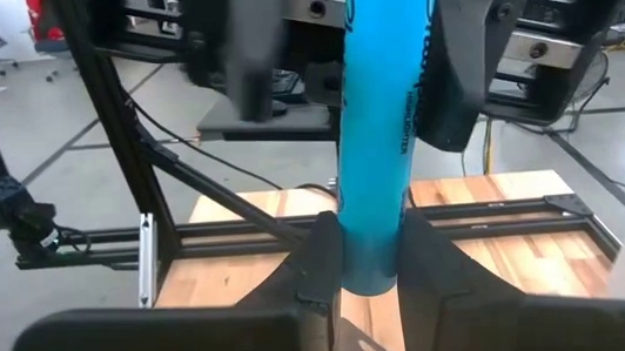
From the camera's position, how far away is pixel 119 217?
2.133 m

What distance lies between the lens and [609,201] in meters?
1.958

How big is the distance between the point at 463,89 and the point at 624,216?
236.2cm

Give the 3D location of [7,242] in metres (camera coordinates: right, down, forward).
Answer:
(-1.614, 0.353, 2.071)

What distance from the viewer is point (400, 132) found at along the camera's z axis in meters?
0.081

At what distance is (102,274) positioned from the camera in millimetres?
1812

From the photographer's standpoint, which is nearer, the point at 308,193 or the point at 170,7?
the point at 170,7

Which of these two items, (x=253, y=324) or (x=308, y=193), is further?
(x=308, y=193)

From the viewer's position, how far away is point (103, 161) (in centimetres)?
269.1

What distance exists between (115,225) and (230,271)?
1.691 metres

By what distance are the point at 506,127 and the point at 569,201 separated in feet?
7.508

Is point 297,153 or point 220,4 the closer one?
point 220,4

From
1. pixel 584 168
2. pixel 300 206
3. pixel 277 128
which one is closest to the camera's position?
pixel 300 206

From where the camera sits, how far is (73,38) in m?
0.470

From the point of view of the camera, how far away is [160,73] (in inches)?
170.00

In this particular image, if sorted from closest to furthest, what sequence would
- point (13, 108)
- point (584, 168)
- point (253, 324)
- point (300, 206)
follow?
point (253, 324) < point (300, 206) < point (584, 168) < point (13, 108)

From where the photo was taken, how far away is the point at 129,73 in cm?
431.7

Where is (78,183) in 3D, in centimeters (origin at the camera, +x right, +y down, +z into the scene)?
(-149.1, 5.0, 246.8)

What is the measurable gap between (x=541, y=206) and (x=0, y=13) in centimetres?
604.7

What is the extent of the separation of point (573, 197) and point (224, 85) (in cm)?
76.2

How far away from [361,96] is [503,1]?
6.9 centimetres

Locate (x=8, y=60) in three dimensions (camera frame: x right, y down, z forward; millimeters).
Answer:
(-3809, -1451, 4836)

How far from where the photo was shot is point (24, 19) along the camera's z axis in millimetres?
4661
